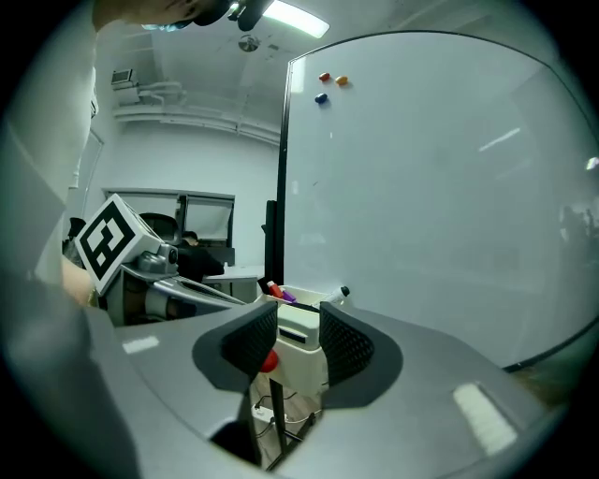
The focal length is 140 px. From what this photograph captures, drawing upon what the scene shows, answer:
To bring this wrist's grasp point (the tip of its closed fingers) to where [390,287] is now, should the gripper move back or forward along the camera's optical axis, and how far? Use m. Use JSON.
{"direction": "forward", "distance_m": 0.060}

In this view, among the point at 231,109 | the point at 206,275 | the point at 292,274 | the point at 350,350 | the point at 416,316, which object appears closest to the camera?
the point at 350,350

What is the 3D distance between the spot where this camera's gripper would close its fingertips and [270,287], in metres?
0.12

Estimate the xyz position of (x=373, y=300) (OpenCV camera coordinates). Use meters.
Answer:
(0.104, 0.094, 0.175)

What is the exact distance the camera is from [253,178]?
2.15 m

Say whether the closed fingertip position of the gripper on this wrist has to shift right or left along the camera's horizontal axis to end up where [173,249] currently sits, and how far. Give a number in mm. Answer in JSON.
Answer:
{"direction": "left", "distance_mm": 149}

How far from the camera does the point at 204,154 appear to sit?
1.78 metres

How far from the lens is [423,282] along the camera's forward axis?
5.72 inches

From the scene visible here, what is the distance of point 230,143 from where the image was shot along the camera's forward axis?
1933mm

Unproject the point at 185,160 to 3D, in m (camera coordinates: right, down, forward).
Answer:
(-1.739, -1.122, 1.660)

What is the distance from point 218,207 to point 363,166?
7.716ft

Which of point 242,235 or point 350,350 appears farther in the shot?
point 242,235

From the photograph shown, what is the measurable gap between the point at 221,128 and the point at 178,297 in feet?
8.62

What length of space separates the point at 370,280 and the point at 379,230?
0.07 metres

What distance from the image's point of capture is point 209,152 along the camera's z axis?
1.81 m

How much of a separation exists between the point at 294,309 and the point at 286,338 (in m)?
0.03

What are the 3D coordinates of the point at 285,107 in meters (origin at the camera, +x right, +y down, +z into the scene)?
(-0.036, -0.333, 0.295)

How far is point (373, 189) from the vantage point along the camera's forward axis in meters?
0.19

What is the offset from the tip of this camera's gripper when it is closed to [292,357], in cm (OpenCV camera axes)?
(-0.1, 8.1, 1.7)

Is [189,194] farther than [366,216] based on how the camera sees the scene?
Yes

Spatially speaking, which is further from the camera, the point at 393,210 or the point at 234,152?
the point at 234,152

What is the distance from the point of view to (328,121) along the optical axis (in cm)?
23.1

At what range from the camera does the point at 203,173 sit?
1.81 meters

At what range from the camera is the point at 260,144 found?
2143mm

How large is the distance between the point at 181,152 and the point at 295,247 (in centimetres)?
260.1

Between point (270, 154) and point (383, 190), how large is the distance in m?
2.51

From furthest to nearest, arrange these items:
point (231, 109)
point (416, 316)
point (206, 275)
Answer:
point (231, 109) > point (206, 275) > point (416, 316)
